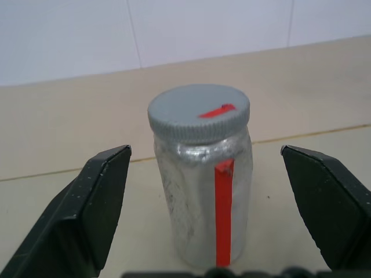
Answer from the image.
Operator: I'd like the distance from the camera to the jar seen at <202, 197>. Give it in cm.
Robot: 10.7 centimetres
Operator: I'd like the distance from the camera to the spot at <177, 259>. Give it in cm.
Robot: 14.6 centimetres
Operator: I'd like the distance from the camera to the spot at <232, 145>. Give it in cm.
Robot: 9.8 centimetres
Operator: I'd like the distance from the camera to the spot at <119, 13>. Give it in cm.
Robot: 54.2 centimetres
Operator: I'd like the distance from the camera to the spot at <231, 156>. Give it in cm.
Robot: 9.8 centimetres
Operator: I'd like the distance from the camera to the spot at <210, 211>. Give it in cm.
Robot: 11.3 centimetres
